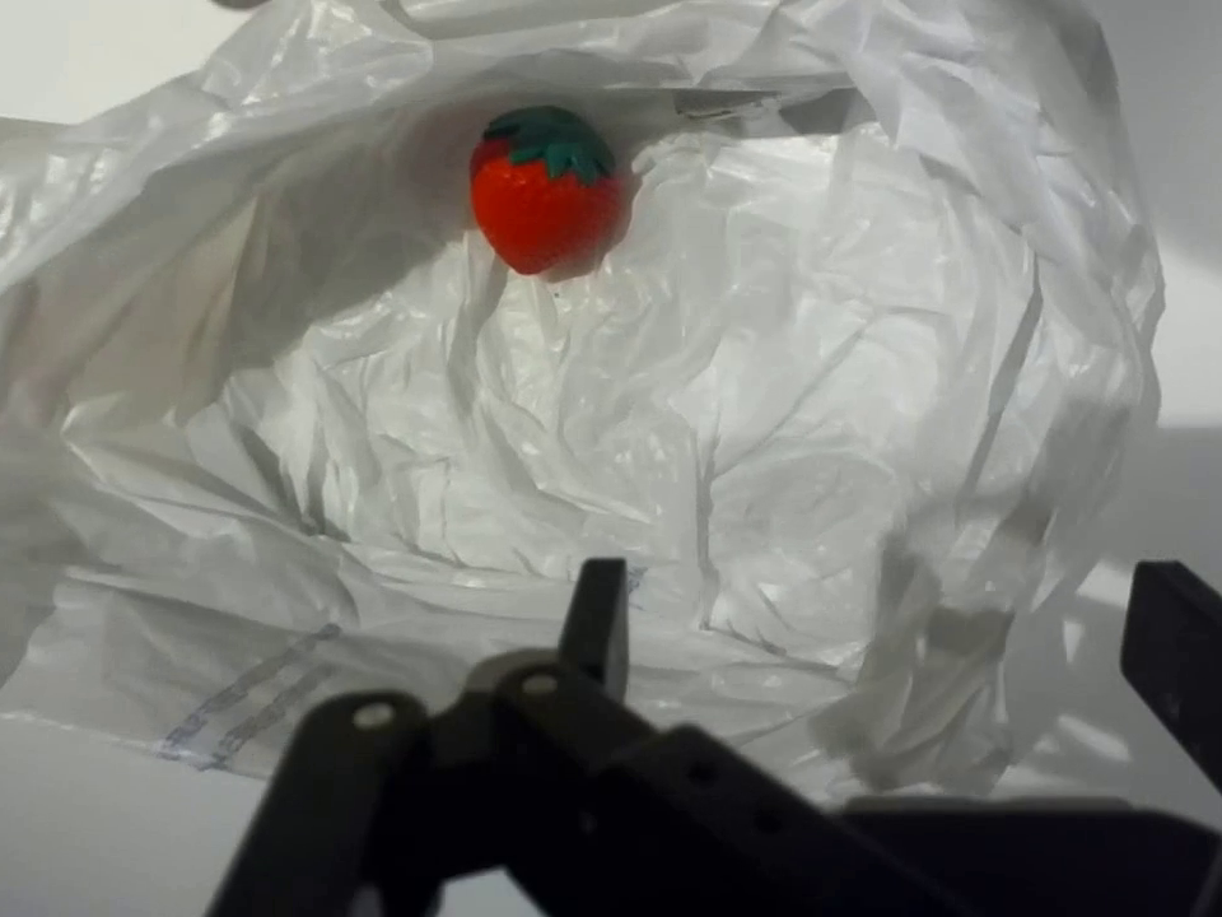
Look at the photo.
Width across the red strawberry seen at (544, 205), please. Maybe 4.4 cm.
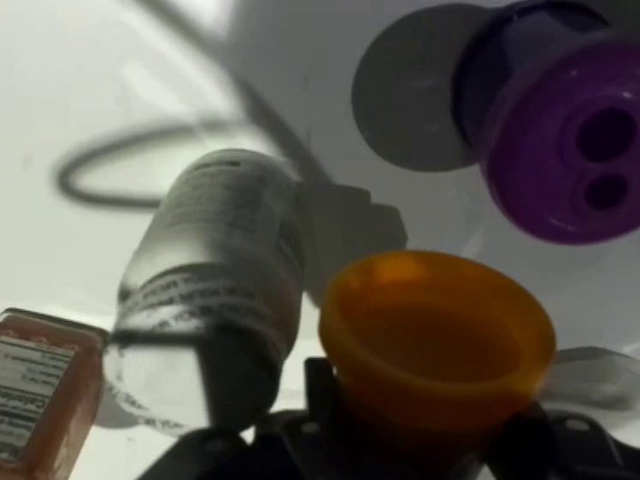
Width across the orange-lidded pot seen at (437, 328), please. Maybe 4.7 cm.
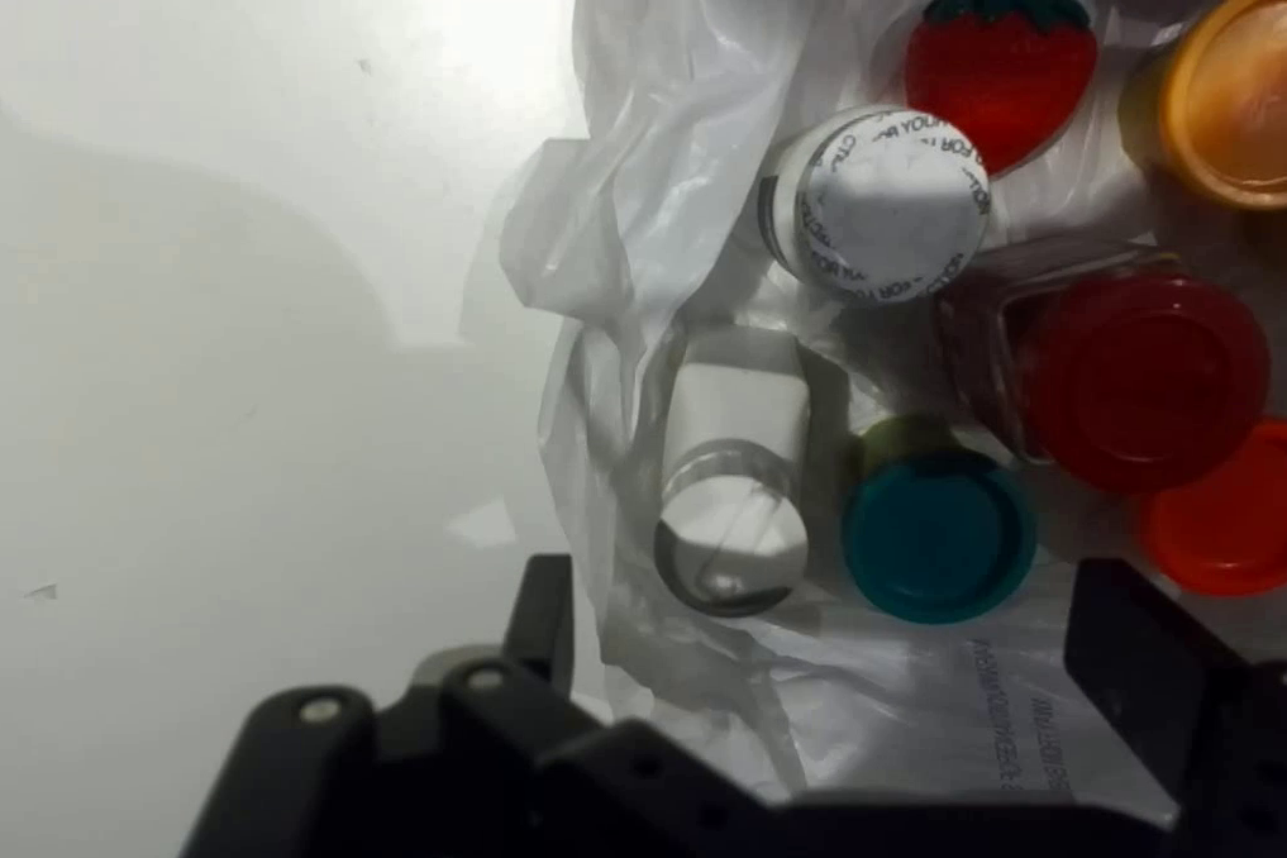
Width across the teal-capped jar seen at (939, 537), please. Maybe 5.1 cm.
